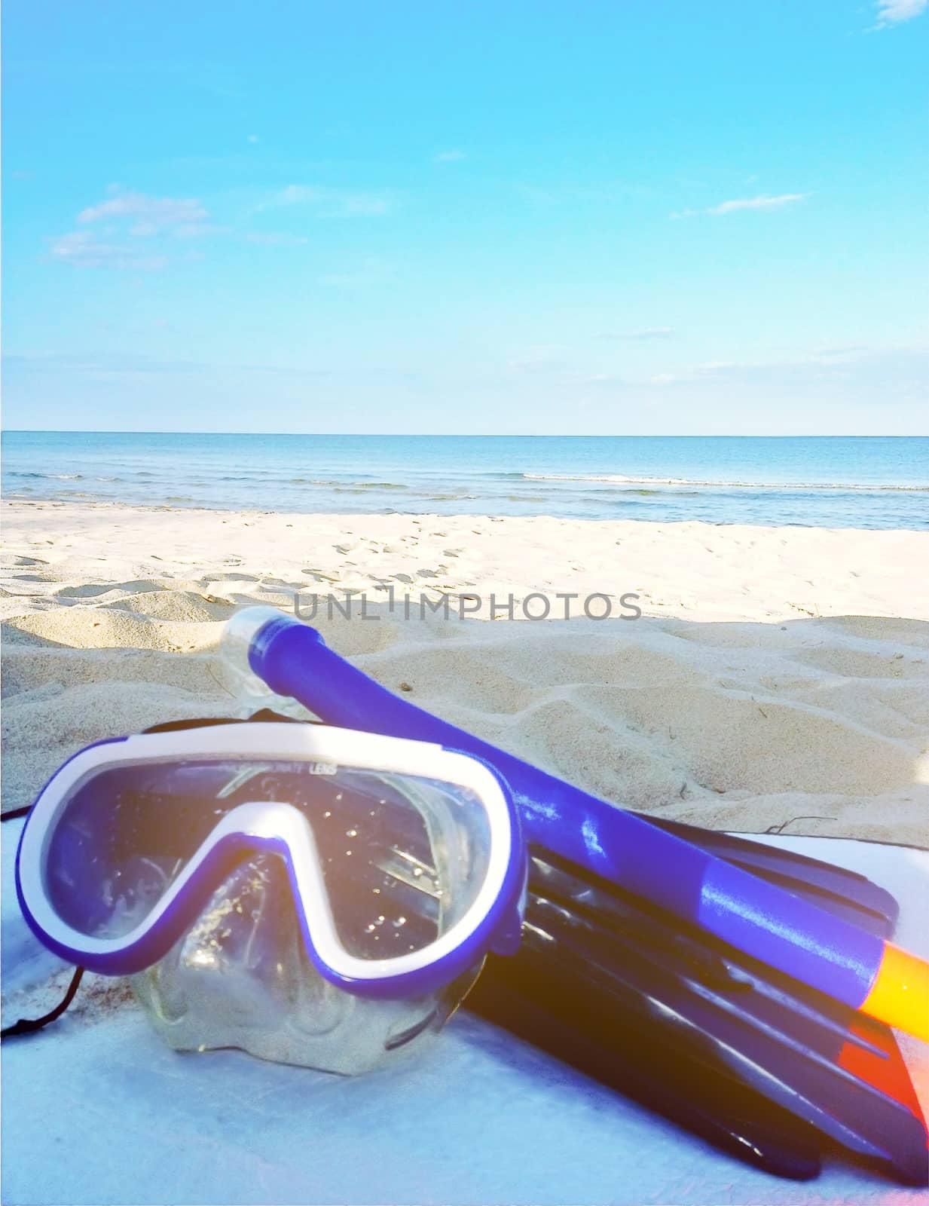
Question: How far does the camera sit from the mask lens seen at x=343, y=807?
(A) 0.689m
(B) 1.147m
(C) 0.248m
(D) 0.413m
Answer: (D)

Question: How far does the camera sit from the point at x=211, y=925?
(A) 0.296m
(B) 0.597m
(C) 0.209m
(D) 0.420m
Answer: (D)

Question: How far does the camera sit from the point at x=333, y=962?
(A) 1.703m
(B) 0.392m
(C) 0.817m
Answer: (B)

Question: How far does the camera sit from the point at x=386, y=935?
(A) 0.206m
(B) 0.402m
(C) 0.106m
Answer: (B)

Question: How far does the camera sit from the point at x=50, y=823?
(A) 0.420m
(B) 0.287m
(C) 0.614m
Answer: (A)

